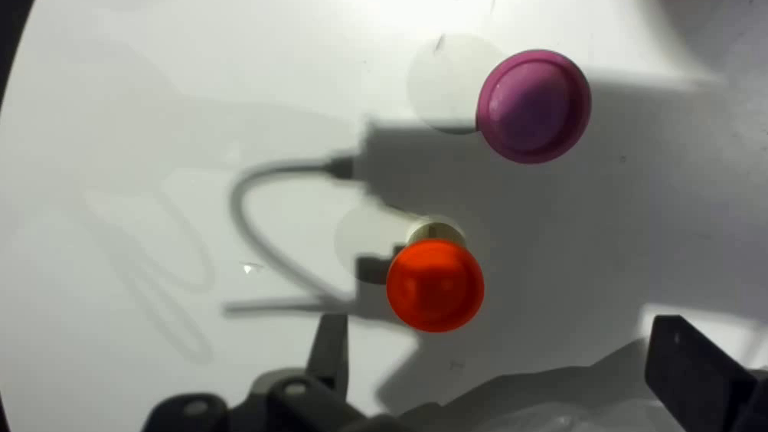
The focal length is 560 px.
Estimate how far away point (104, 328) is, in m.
0.386
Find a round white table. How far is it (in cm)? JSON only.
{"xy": [93, 116], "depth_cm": 33.5}
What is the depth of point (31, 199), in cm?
35.8
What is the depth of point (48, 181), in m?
0.352
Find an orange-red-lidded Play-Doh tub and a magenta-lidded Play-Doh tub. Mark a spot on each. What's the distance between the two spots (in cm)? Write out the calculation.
Orange-red-lidded Play-Doh tub: pixel (435, 286), depth ≈ 30.0 cm
Magenta-lidded Play-Doh tub: pixel (534, 106), depth ≈ 25.7 cm
Difference across the image ≈ 9.5 cm
Depth difference = 30.0 - 25.7 = 4.3 cm
Total distance = √(difference across the image² + depth difference²) = √(9.5² + 4.3²) = 10.4 cm
